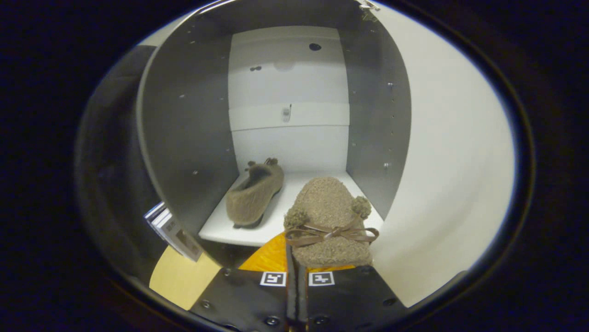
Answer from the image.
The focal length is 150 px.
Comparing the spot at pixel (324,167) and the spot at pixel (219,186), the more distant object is the spot at pixel (324,167).
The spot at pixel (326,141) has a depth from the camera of 401 millimeters.
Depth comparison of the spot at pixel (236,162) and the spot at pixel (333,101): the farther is the spot at pixel (236,162).
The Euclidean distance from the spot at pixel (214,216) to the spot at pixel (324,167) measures 325 millimeters.
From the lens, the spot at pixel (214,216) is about 254 millimeters away.
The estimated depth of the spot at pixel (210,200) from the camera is 278 millimeters.
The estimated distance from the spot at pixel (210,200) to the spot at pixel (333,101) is 402 millimeters.
